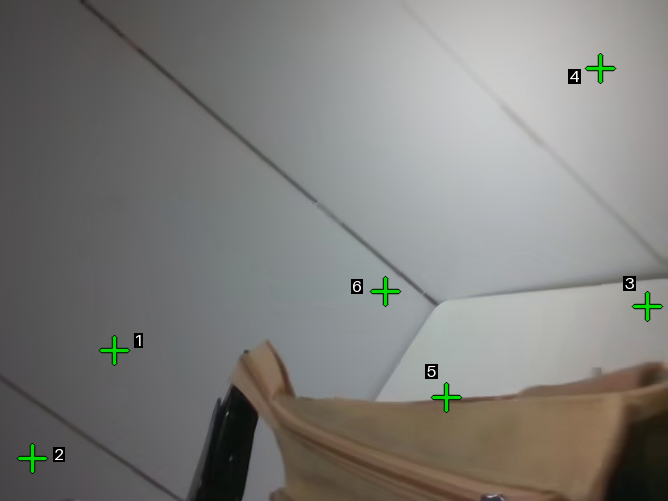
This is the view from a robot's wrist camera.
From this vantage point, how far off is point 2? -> Around 0.705 m
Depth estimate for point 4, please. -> Around 0.412 m
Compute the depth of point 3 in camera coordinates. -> Around 0.532 m
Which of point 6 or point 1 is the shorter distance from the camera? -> Point 1
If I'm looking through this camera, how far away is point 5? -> Around 0.699 m
